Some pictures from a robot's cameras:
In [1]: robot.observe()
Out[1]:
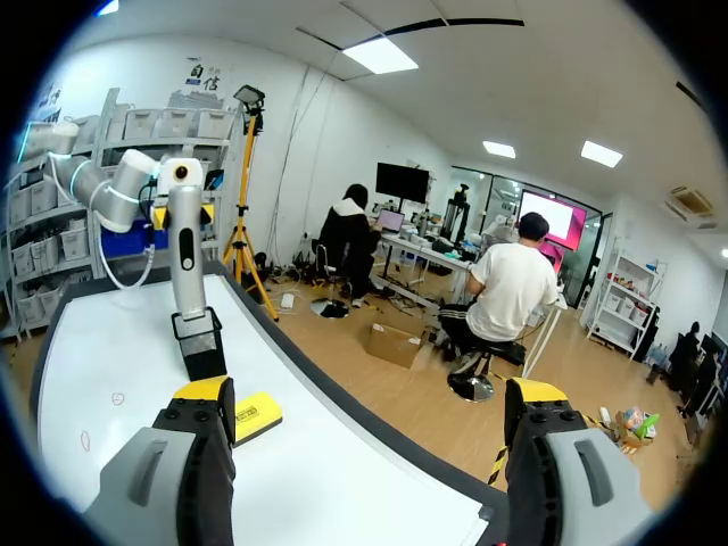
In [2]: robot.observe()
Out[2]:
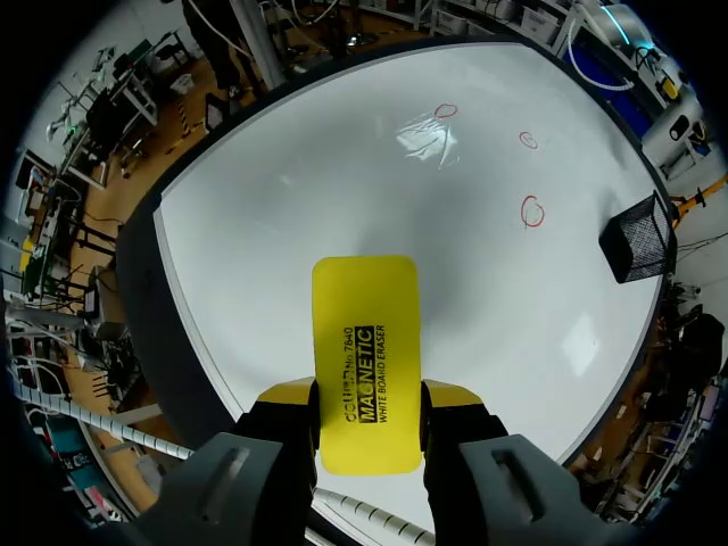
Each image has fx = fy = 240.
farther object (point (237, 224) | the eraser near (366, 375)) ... point (237, 224)
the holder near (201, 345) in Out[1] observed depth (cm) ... 27.9
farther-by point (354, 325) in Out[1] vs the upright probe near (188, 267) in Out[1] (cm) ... 177.8
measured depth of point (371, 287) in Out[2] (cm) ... 10.1
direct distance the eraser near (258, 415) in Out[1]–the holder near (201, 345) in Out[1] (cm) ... 13.1
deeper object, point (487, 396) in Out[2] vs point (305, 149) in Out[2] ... point (305, 149) in Out[2]
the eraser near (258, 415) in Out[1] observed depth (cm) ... 25.7
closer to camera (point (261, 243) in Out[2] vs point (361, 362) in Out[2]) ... point (361, 362) in Out[2]
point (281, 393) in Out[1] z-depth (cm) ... 33.4
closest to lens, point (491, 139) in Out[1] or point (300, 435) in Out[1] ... point (300, 435) in Out[1]
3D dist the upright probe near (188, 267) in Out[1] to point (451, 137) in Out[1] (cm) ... 499.9
